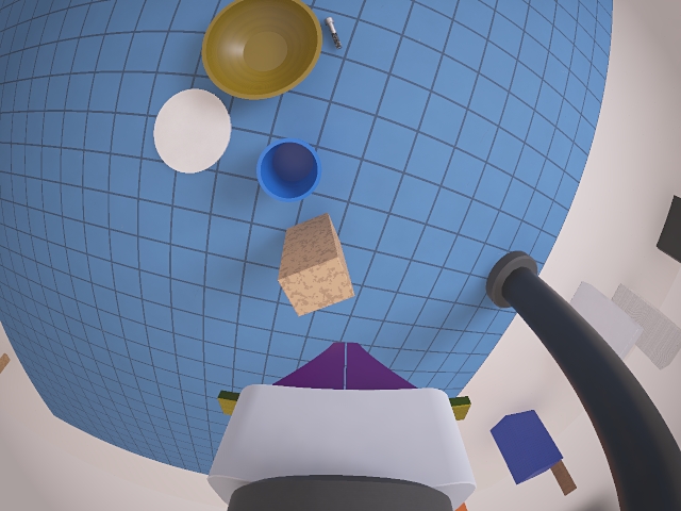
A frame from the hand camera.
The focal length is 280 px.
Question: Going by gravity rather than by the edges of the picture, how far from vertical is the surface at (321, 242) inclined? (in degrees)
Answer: 0°

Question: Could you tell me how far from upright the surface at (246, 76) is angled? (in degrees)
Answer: 52°

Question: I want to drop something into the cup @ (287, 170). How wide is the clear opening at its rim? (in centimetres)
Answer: 4.6 cm

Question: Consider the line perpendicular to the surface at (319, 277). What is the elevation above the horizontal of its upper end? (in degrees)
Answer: 90°

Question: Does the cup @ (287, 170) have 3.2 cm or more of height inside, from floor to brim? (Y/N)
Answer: Y

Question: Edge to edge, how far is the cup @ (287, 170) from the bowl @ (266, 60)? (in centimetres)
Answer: 4.0 cm

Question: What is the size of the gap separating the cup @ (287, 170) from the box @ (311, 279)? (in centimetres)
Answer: 3.8 cm

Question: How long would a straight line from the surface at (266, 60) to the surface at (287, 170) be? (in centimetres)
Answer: 11.7 cm

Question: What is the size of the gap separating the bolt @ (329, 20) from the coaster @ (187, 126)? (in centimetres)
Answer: 12.3 cm

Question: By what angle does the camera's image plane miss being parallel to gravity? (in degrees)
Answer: 63°

